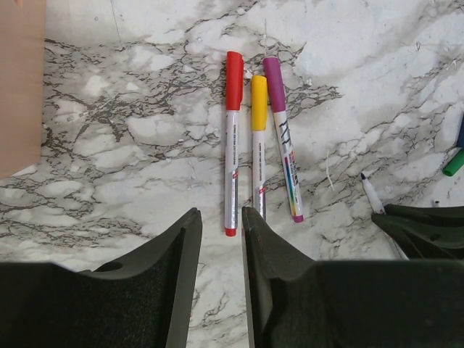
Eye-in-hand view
Which direction, left or right as seen in the image, should the red cap at (234, 68) be nudged to get it closer to the green cap at (450, 168)?
A. right
B. left
A.

To make the red cap at (234, 68)'s bounding box enclose the green cap at (450, 168) as well, do you extend it on the right or left side?
A. right
B. left
A.

If pixels are streamed from the bottom row upward, does the green cap at (450, 168) arrive before the red cap at (234, 68)?
A. no
B. yes
B.

